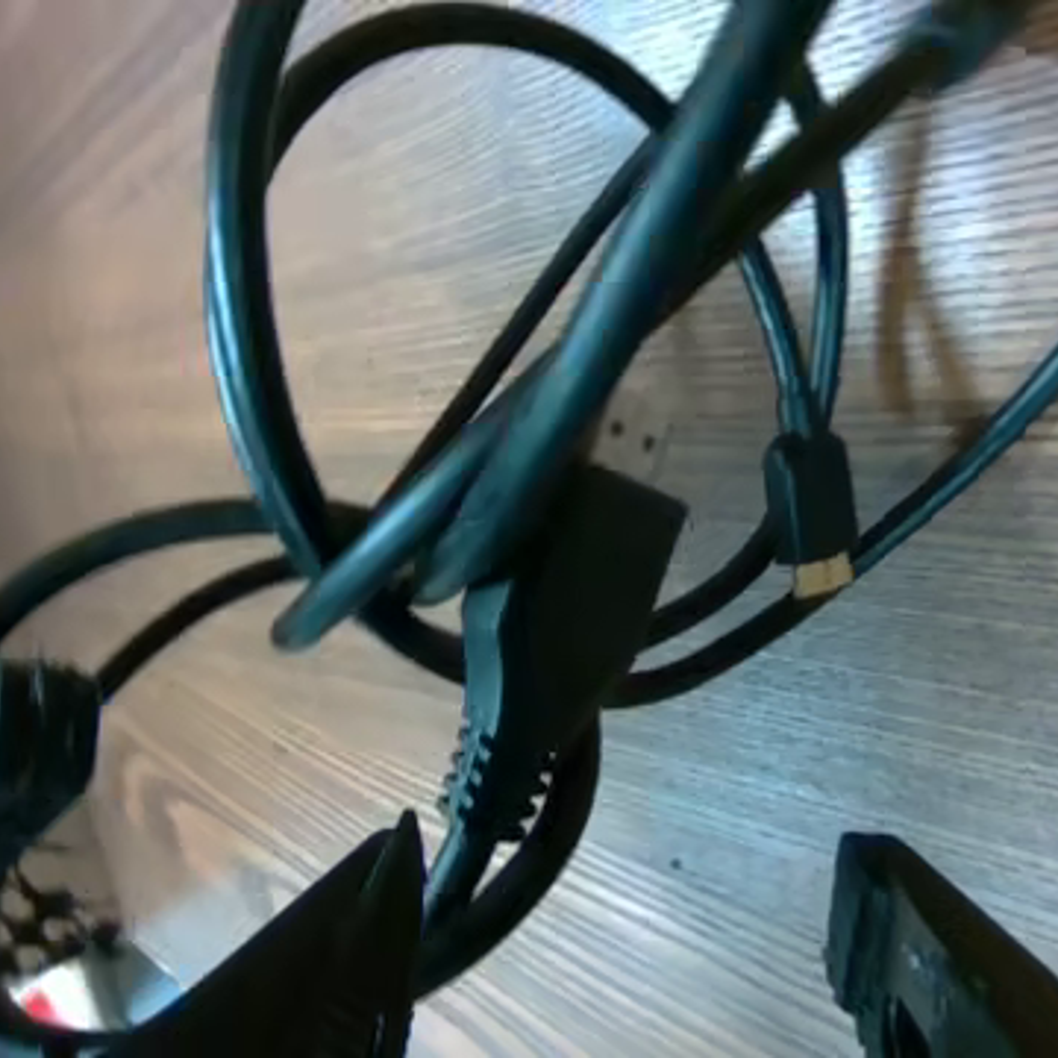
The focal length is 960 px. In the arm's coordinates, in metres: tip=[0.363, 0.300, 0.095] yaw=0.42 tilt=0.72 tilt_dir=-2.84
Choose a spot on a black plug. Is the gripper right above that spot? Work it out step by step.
Black plug: at (556, 633)
Spot straight below the gripper: (1030, 572)
Offset right in the image ≈ -0.013 m
Offset up in the image ≈ 0.021 m (measured parallel to the ground, though from here the point appears below the landing spot)
Image right, in the arm's axes = (cos(yaw), sin(yaw)) = (cos(0.42), sin(0.42)) = (0.913, 0.408)
Image up, in the arm's axes = (-sin(yaw), cos(yaw)) = (-0.408, 0.913)
Move = offset right × image right + offset up × image up = -0.013 × (0.913, 0.408) + 0.021 × (-0.408, 0.913) = (-0.020, 0.014) m
Target = tip + move = (0.363, 0.300) + (-0.020, 0.014) = (0.343, 0.314) m
Distance to move = √((-0.020)² + 0.014²) = 0.024 m
Lined up (within 0.02 m)? 0.024 ≥ 0.02, so no
